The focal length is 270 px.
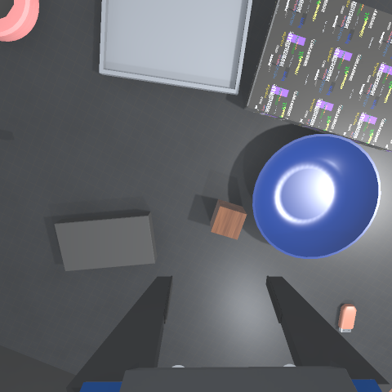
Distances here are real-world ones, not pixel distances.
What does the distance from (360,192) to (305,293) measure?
0.175 m

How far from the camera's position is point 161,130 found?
1.163ft

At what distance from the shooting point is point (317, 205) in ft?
1.214

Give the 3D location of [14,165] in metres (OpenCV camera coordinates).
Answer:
(-0.244, -0.041, 0.369)

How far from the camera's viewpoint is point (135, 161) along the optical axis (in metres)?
0.365

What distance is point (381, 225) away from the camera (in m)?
0.379

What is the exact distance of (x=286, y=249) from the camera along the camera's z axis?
357mm

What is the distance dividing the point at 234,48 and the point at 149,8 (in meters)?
0.110

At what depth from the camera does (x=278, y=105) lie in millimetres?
314

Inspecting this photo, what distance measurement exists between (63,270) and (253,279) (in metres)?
0.286

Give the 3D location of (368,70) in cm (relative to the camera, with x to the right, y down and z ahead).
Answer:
(20.4, -14.8, 30.3)

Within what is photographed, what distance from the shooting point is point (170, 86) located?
341mm

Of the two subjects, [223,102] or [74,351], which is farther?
[74,351]

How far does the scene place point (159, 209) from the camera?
1.246 ft

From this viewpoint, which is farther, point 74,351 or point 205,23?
point 74,351

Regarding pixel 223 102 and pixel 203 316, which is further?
pixel 203 316

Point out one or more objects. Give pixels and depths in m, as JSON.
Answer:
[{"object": "cube", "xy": [228, 219], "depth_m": 0.343}, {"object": "bowl", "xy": [316, 196], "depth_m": 0.367}, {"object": "book", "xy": [345, 70], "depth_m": 0.304}, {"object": "plug", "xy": [346, 317], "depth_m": 0.405}, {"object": "box", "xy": [106, 241], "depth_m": 0.370}]

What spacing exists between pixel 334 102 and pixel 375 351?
16.34 inches
